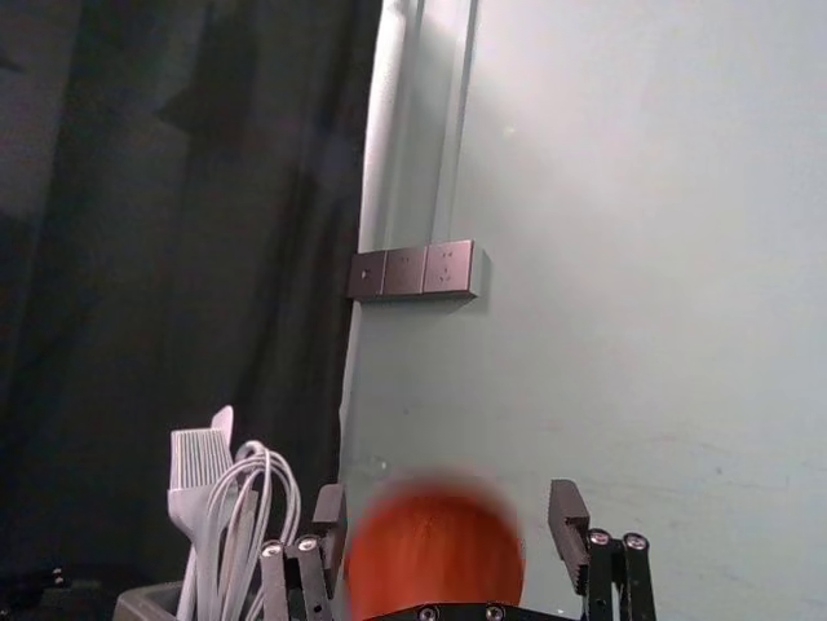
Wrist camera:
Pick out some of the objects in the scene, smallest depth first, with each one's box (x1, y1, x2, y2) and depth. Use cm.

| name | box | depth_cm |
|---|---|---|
| white basting brush | [168, 428, 233, 621] | 27.3 |
| black curtain | [0, 0, 381, 581] | 80.4 |
| gray power outlet | [424, 241, 481, 296] | 83.7 |
| gray power outlet | [382, 247, 426, 296] | 89.3 |

